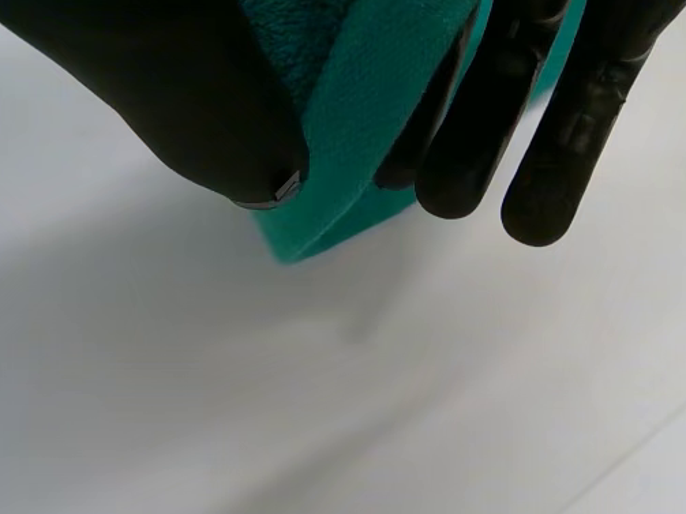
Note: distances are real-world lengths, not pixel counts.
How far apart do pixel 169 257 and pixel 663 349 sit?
10.68 inches

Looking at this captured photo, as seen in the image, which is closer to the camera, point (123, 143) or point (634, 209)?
point (123, 143)

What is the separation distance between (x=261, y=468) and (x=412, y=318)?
0.094 metres

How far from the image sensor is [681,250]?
12.51 inches

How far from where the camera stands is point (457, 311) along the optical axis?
10.15 inches

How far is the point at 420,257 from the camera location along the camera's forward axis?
25.4 cm

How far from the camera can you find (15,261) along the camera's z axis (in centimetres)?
22.9

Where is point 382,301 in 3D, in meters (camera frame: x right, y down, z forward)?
(0.018, 0.020, 0.248)

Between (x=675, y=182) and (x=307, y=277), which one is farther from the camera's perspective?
(x=675, y=182)

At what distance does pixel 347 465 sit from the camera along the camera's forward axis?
0.248 meters

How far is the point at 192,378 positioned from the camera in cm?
23.4

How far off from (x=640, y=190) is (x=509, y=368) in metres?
0.144

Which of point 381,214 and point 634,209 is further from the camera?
point 634,209

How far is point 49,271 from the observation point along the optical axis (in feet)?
0.756

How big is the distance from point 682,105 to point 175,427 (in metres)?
0.362

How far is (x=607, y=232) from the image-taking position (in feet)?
0.967

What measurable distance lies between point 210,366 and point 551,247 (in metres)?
0.180

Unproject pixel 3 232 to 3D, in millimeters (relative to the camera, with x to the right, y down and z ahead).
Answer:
(-140, -10, 229)

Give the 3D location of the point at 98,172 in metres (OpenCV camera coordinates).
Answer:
(-0.106, -0.037, 0.238)

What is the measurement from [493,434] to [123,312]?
17.9 cm

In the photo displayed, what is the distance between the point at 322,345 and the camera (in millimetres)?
243
